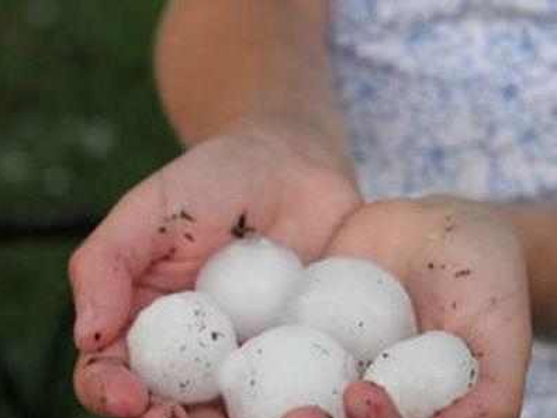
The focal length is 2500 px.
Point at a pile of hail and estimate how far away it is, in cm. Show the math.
Position in the image: (294, 341)
Endpoints: (131, 327), (471, 355)
Size in pixels = √((471 - 131)² + (355 - 327)²) = 341 px
Actual size ≈ 11.2 cm
Depth = focal length · actual size / size in pixels = 2500 · 11.2 / 341 = 82.1 cm
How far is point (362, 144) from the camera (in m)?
0.972
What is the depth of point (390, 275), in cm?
82.7
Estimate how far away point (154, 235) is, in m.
0.797
